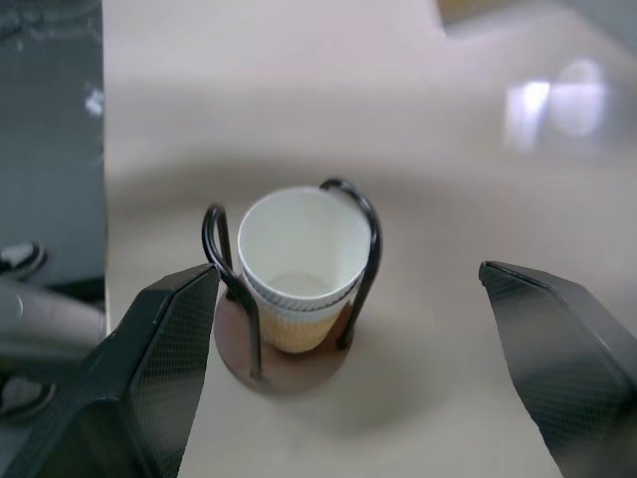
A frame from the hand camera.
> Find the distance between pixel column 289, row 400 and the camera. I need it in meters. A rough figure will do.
0.27 m.
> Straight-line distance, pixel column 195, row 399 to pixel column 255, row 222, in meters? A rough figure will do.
0.13 m.
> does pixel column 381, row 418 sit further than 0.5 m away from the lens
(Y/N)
N.
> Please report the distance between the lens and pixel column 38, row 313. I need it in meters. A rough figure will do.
0.44 m.
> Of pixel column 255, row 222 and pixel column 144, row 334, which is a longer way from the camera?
Pixel column 255, row 222.
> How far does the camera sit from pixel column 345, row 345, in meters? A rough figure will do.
0.29 m.
